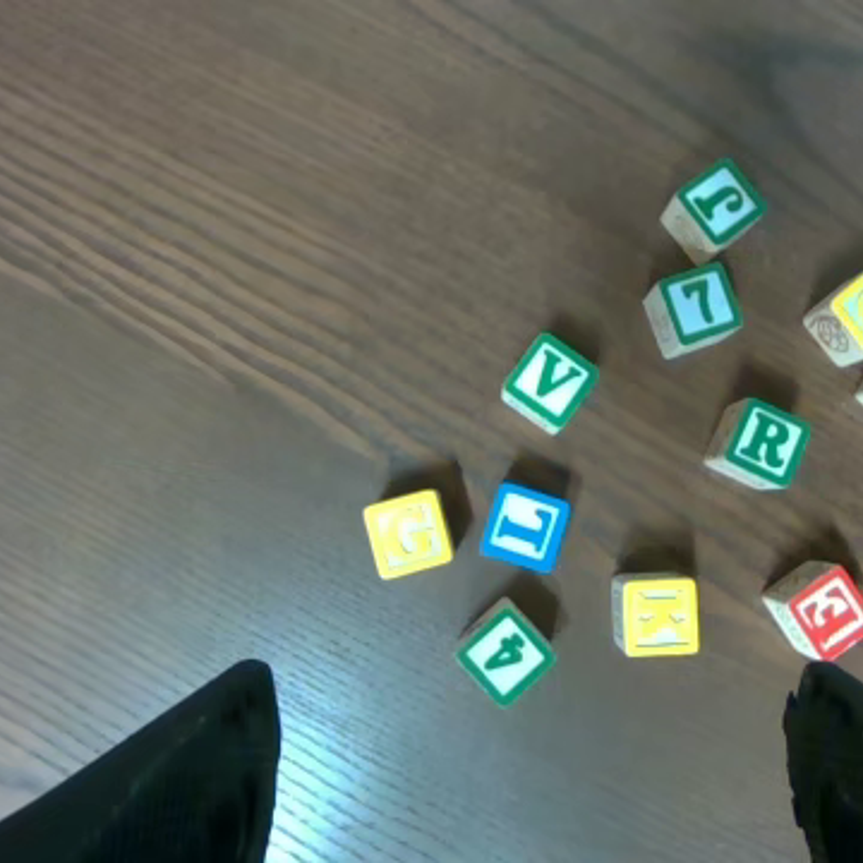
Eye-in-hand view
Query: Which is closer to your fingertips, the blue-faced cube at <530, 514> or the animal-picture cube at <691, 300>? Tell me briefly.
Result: The blue-faced cube is nearer.
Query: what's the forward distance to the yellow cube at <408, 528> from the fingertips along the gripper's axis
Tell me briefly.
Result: 19.4 cm in the pointing direction.
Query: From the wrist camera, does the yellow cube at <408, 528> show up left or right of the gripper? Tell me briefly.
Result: It's left for the yellow cube at <408, 528>.
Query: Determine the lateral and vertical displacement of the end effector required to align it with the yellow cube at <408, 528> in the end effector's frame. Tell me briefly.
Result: Move 4.8 cm left and 10.1 cm down.
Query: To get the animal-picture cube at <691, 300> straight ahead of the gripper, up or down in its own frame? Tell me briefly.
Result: You'd move down.
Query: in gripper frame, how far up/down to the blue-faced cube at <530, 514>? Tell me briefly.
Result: Go 9.7 cm down.
